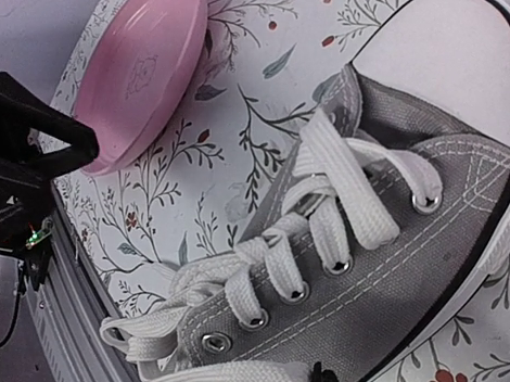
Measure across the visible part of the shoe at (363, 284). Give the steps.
Physical size ≈ 7.8 cm
Edge pixels: (268, 194), (423, 340)
Size in pixels = sqrt((423 - 268)^2 + (340 - 194)^2) = 213 px
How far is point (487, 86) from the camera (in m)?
0.10
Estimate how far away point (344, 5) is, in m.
0.19
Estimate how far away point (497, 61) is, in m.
0.10
